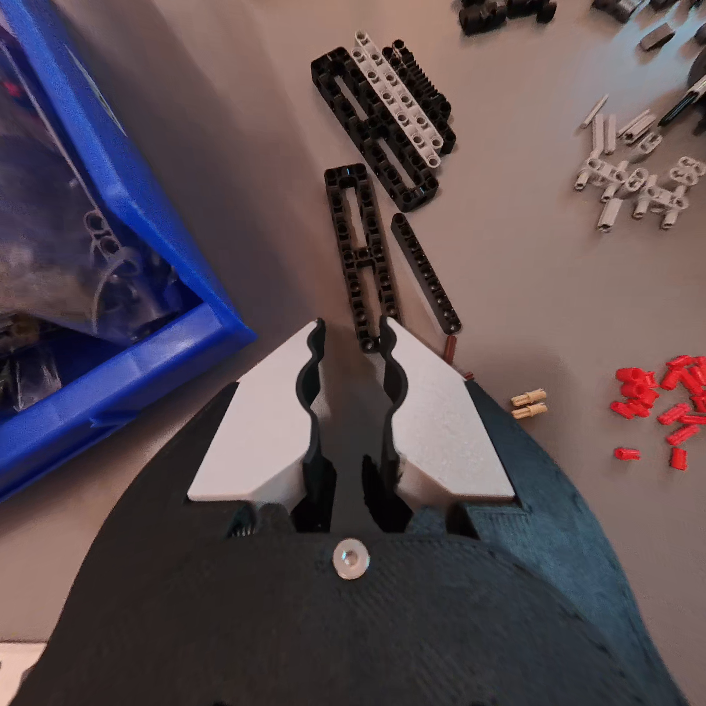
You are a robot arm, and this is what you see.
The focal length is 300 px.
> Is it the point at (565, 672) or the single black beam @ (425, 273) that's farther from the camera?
The single black beam @ (425, 273)
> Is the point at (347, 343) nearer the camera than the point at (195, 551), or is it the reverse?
The point at (195, 551)
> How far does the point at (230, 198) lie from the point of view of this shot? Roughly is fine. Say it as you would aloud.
Seventeen centimetres
